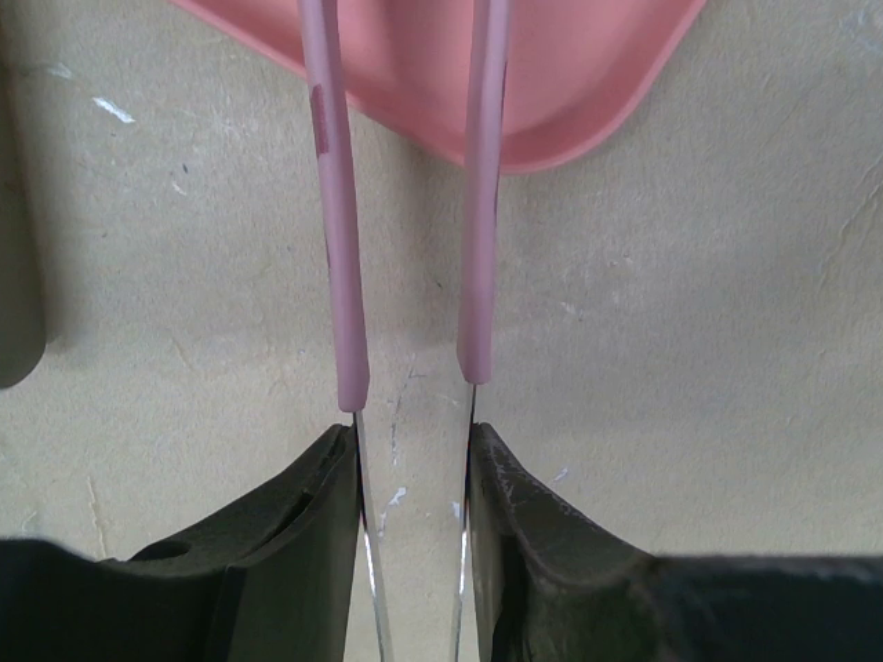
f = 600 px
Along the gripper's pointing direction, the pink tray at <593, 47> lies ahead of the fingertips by 2.5 inches.
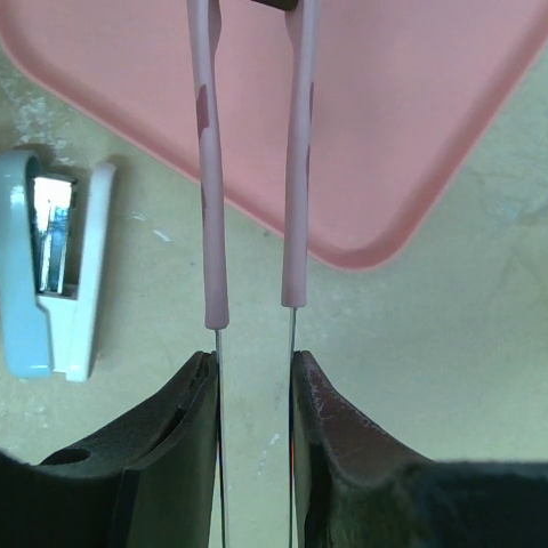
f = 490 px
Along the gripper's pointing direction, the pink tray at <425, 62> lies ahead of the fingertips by 6.4 inches.
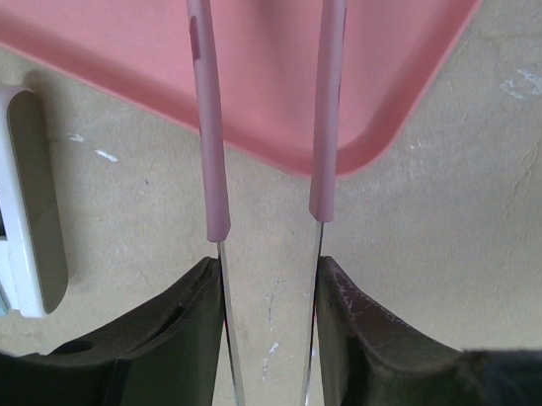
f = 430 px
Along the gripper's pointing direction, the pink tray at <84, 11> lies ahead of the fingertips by 3.1 inches.
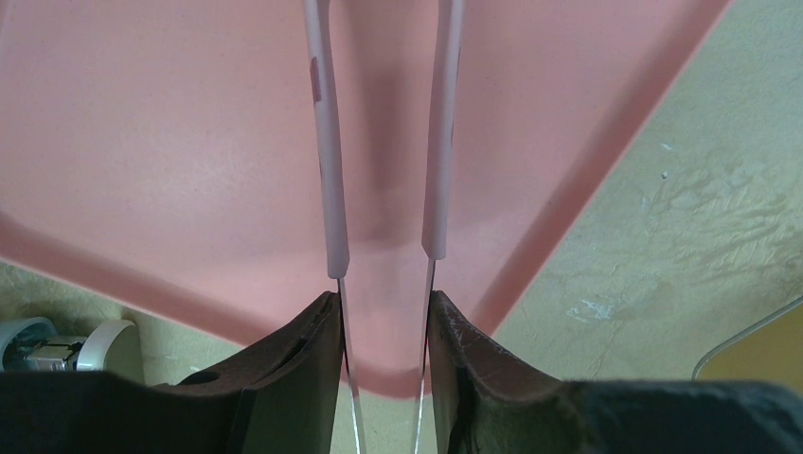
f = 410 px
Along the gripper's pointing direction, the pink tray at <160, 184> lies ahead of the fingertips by 1.4 inches.
